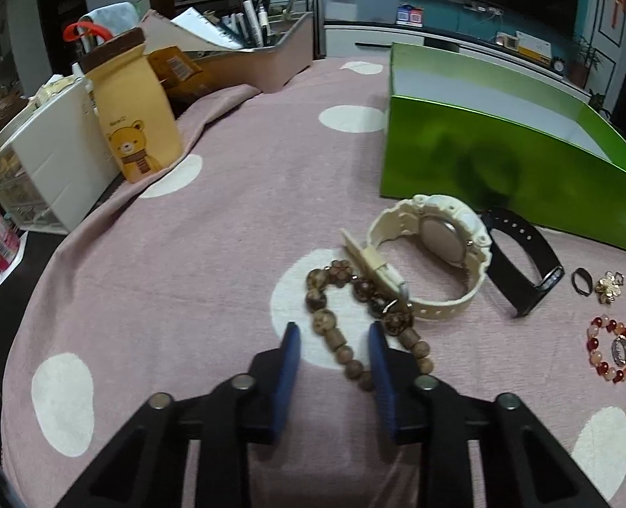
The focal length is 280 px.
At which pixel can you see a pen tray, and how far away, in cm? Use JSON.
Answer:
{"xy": [260, 56], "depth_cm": 28.5}

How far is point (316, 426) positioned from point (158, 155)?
0.806 ft

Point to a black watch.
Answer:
[523,266]

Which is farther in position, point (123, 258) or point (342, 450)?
point (123, 258)

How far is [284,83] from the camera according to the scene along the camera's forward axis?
1.111 feet

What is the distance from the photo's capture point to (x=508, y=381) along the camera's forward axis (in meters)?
0.103

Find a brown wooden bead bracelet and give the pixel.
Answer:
[356,316]

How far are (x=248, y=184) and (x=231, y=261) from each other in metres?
0.070

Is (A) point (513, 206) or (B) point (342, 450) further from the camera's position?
(A) point (513, 206)

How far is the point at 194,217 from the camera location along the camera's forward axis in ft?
0.609

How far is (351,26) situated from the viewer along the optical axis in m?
1.248

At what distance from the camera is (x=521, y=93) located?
0.232 metres

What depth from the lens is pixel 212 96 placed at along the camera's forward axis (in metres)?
0.285

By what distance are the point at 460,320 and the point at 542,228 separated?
11.6 cm

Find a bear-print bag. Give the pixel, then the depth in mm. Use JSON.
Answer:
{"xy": [134, 116], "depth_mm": 181}

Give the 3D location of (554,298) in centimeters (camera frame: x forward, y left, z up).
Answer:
(12.6, -15.0, -2.8)

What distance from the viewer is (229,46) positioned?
0.864 ft

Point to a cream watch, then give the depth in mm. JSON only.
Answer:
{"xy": [433, 252], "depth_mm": 154}

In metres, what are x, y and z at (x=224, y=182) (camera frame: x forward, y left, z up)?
(0.208, 0.070, 0.056)

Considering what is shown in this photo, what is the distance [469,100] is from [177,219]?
341mm

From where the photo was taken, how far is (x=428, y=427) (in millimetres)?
60

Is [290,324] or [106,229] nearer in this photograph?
[290,324]
